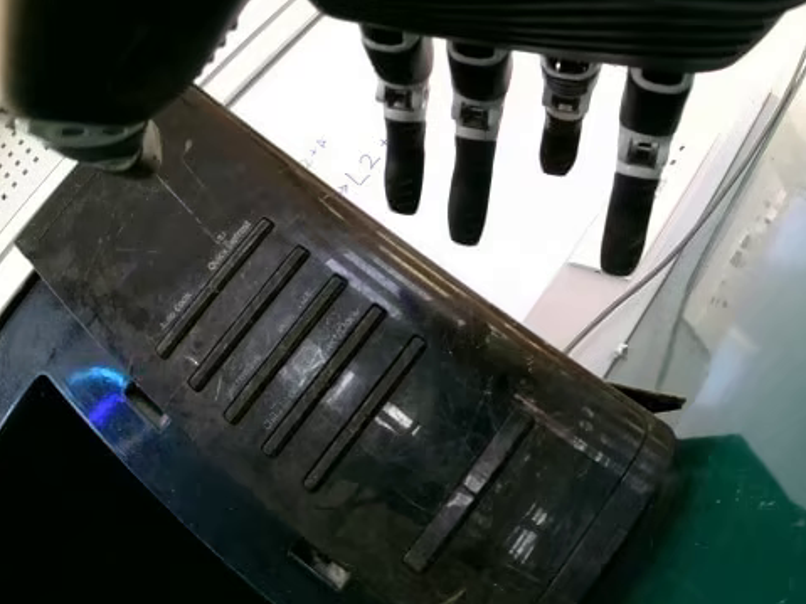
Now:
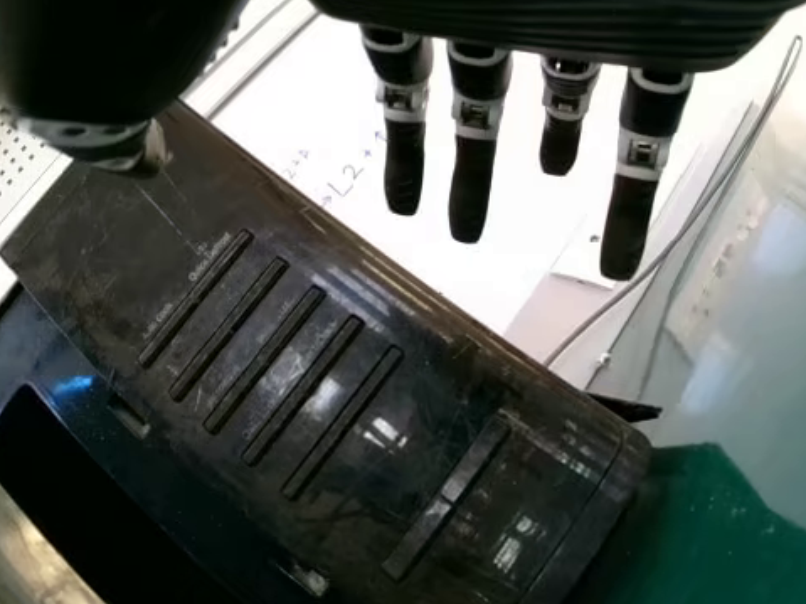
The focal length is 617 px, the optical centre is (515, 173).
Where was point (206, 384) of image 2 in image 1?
[226, 374]
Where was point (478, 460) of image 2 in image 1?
[501, 451]
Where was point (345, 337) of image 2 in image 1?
[367, 326]
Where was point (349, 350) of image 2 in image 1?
[370, 340]
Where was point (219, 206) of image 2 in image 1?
[239, 194]
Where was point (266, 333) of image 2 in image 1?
[287, 323]
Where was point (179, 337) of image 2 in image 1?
[198, 327]
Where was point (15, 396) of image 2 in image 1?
[32, 386]
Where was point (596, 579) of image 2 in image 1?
[618, 572]
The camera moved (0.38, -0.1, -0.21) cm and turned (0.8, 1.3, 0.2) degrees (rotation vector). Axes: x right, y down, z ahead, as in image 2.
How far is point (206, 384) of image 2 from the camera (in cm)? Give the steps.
In image 1: (226, 374)
Lens distortion: too large to triangulate
Depth ≈ 19.6 cm
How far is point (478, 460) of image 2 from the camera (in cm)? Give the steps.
In image 1: (501, 451)
Lens distortion: too large to triangulate
Depth ≈ 19.2 cm
